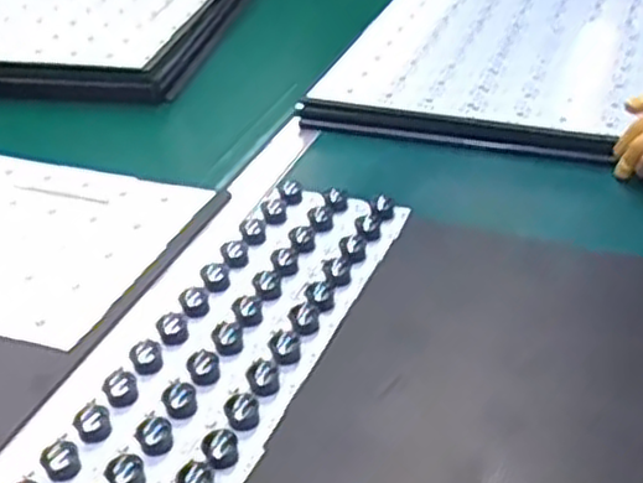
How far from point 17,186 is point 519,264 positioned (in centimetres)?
47.3

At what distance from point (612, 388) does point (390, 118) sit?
1.312 ft

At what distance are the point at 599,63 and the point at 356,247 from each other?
409 millimetres

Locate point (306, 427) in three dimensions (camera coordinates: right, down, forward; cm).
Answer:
(-1.0, 12.2, 55.8)

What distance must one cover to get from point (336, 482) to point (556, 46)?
631 millimetres

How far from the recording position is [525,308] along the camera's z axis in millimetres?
639

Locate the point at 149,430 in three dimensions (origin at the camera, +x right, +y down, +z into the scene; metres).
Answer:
(-0.107, 0.118, 0.538)

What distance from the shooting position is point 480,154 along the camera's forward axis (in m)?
0.837

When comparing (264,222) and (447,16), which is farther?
(447,16)

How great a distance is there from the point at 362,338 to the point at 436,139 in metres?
0.301

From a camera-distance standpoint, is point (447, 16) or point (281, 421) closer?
point (281, 421)

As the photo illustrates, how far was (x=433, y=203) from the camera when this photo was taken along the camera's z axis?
837 millimetres

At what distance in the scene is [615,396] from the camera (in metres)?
0.565

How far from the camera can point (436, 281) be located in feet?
2.196

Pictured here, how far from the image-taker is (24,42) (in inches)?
40.66

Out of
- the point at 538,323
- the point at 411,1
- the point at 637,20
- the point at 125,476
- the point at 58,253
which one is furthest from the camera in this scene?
the point at 411,1

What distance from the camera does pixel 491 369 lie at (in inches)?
23.90

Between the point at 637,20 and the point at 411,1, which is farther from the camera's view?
the point at 411,1

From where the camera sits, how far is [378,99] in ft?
2.951

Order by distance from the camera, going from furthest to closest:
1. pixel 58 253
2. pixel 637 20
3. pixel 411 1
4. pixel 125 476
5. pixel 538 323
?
pixel 411 1 → pixel 637 20 → pixel 58 253 → pixel 538 323 → pixel 125 476

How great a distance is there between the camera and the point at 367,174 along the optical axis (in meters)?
0.852

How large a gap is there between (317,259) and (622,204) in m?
0.293

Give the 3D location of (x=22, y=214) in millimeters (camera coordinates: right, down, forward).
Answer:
(-266, -23, 794)
